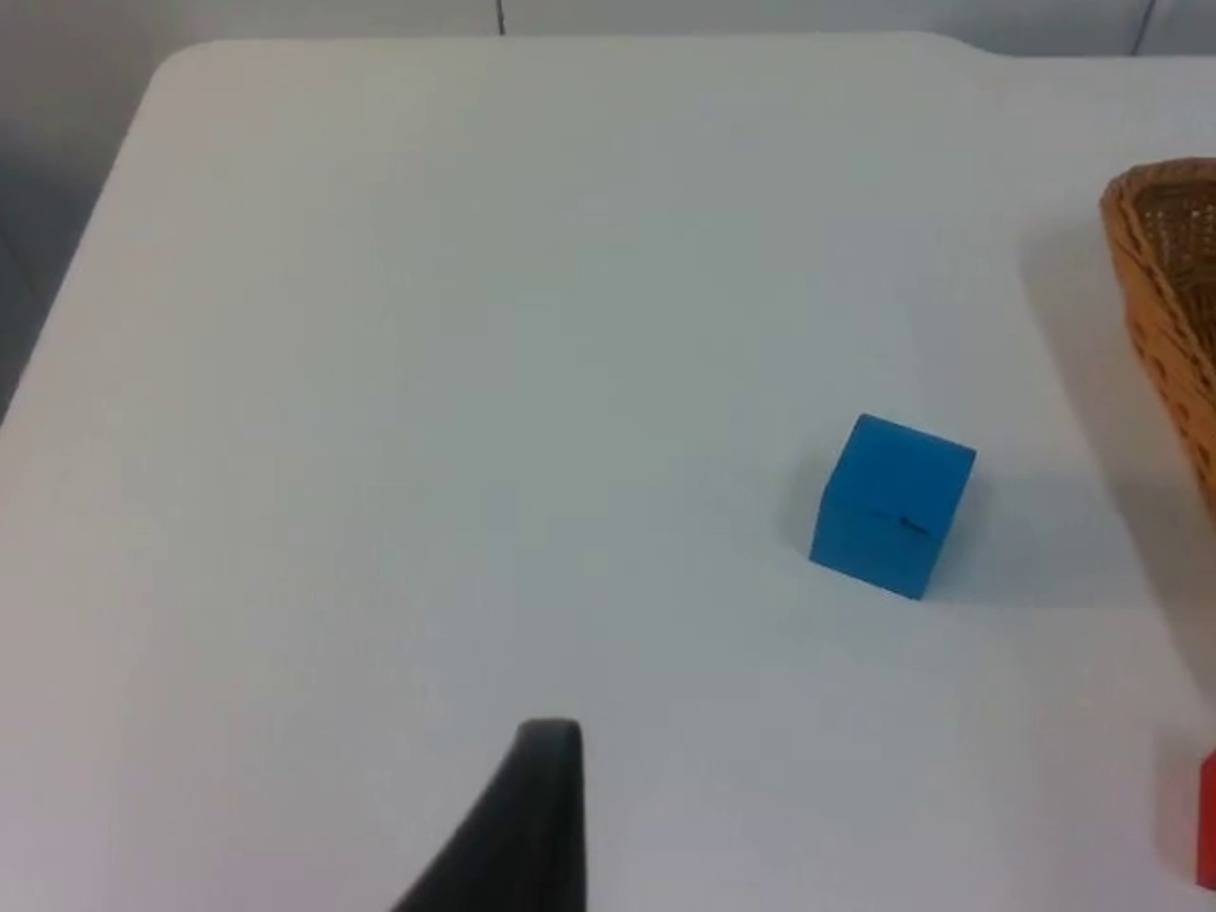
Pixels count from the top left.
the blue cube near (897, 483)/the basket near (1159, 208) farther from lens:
the basket
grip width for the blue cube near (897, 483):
48mm
